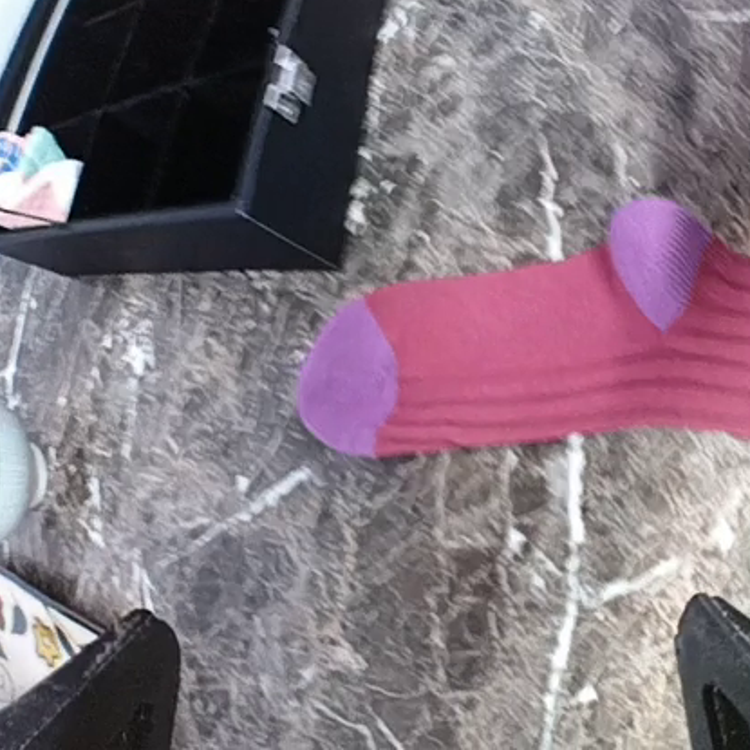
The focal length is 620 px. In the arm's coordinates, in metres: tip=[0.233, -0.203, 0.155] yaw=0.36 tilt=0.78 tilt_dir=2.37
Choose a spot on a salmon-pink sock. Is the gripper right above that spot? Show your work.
Salmon-pink sock: pixel (660, 329)
Going straight down, the gripper lands at: (577, 551)
Gap right in the picture ~ 0.039 m
Gap up in the picture ~ 0.083 m
Picture right, in the arm's axes = (cos(yaw), sin(yaw)) = (cos(0.36), sin(0.36)) = (0.936, 0.352)
Picture up, in the arm's axes = (-sin(yaw), cos(yaw)) = (-0.352, 0.936)
Move = gap right * picture right + gap up * picture up = 0.039 * (0.936, 0.352) + 0.083 * (-0.352, 0.936) = (0.007, 0.091) m
Goal = tip + move = (0.233, -0.203) + (0.007, 0.091) = (0.240, -0.112) m
Length of the move = sqrt(0.007**2 + 0.091**2) = 0.091 m
Lined up (within 0.02 m)? 0.091 >= 0.02, so no
